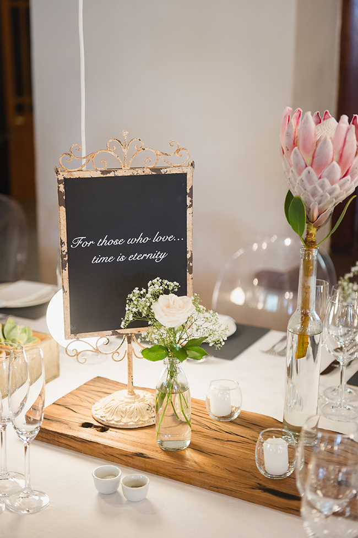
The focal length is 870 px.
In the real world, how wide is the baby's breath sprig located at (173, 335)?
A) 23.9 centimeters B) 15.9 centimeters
B
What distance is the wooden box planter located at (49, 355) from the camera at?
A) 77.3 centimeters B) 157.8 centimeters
B
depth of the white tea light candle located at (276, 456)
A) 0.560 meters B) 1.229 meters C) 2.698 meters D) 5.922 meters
B
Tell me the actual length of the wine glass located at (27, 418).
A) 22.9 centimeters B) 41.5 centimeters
A
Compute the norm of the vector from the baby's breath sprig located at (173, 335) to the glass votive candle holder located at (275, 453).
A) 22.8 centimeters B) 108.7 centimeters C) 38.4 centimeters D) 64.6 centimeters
A
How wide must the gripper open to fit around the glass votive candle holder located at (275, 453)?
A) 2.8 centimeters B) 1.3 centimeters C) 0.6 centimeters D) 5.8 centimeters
D
